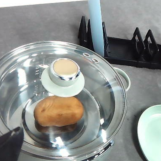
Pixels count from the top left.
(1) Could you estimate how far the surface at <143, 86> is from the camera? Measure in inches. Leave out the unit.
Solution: 22.8
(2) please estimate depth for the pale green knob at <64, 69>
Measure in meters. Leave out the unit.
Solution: 0.300
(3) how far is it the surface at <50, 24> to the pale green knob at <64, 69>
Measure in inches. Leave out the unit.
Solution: 16.9
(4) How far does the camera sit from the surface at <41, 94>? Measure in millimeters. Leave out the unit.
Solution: 443
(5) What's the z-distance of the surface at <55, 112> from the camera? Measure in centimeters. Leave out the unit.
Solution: 36.1
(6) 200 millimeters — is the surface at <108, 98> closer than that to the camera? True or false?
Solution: False.
